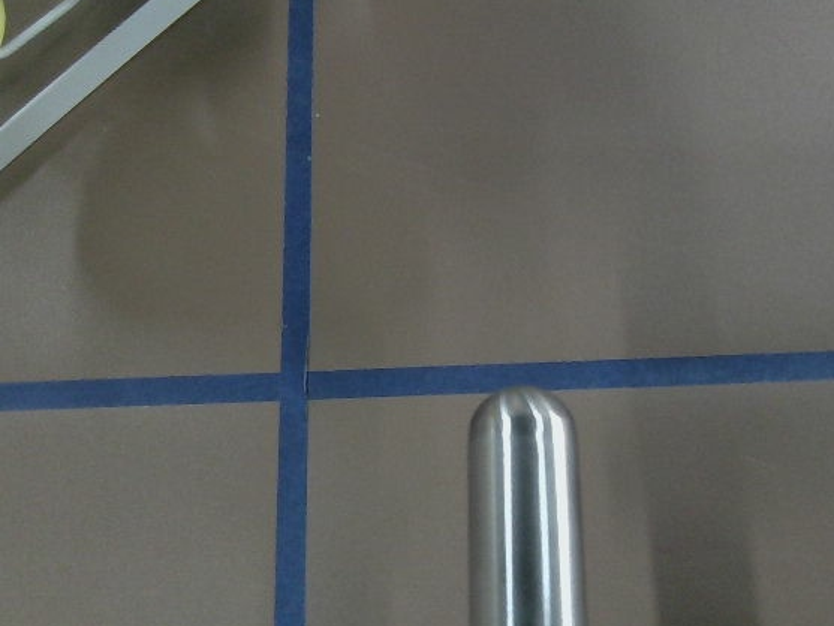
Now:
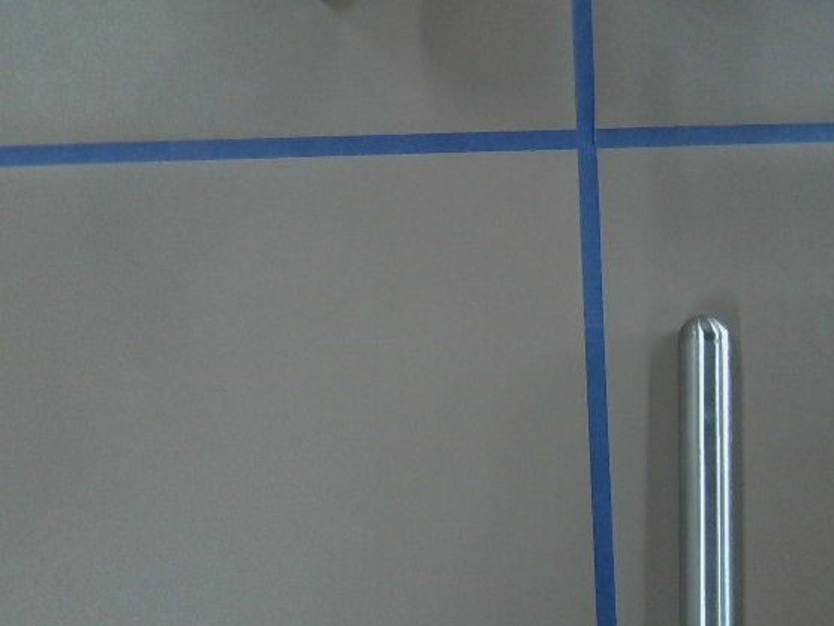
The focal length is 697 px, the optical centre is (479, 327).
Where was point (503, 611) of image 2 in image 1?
out of view
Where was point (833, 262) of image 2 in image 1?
[670, 575]
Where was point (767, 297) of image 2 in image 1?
out of view
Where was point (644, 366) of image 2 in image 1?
out of view
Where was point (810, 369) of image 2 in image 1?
out of view
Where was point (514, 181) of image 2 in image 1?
[183, 449]
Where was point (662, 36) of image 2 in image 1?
[408, 241]
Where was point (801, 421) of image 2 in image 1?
out of view
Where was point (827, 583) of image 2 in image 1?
out of view
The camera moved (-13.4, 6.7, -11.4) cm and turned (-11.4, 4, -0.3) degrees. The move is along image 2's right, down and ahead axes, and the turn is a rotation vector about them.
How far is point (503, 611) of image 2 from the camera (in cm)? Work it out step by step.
Match in image 1: out of view, so can't triangulate
Estimated depth ≈ 34.4 cm
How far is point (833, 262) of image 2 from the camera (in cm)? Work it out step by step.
Match in image 1: (670, 575)
Lens distortion: small
With the camera's turn undone = (670, 575) rotated by (11.4, -4, 0.3) degrees = (610, 425)
Shift in x = 610 − 833 = -223 px
Pixels from centre = 610 − 479 = 131 px
Depth = (focal length × move right − pixels from centre × move ahead) ÷ shift = (697 × (-13.4) − 131 × (-11.4)) ÷ (-223) = (-9339.8 − (-1493.4)) ÷ (-223) = -7846.4 ÷ (-223) = 35.2 cm
